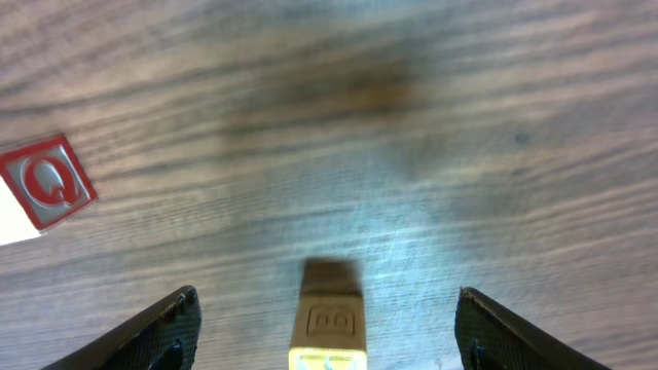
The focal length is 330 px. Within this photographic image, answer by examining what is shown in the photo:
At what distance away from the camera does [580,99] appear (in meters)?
0.113

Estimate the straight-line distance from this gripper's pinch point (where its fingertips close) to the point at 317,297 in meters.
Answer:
0.057

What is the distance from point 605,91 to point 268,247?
0.136 metres

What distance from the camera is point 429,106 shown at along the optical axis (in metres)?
0.117

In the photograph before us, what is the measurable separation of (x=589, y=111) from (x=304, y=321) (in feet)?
0.427

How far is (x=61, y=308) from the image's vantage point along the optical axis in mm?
166

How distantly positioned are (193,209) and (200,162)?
2.1 cm

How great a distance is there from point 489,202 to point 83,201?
0.529 ft

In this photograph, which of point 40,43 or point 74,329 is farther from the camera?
point 74,329

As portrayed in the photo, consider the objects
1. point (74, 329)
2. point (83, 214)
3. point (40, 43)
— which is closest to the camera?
point (40, 43)

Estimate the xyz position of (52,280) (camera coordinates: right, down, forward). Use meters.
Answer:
(-0.132, 0.046, 0.159)

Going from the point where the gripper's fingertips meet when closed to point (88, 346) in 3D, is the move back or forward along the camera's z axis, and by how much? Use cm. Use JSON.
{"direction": "back", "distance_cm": 3.4}

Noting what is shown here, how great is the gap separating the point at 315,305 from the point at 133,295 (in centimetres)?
9.0

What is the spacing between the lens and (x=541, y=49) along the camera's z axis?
0.355ft

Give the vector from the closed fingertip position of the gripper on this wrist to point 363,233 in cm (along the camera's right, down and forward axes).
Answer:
(1.6, -1.4, 4.3)

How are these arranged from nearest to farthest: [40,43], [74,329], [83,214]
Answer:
[40,43], [83,214], [74,329]

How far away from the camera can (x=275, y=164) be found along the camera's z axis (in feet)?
0.425

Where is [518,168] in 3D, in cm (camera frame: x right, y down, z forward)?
(7.2, -0.6, 12.4)

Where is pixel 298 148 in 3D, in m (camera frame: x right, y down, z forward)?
(-0.010, -0.013, 0.126)

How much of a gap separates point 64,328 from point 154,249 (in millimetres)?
78

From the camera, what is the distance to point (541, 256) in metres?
0.137

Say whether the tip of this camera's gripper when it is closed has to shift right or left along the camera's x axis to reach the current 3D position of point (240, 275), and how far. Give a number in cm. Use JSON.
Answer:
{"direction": "left", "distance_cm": 3.9}

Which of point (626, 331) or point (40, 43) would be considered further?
point (626, 331)

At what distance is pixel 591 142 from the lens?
0.388ft

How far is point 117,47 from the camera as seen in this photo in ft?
0.383

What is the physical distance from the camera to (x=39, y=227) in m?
0.113
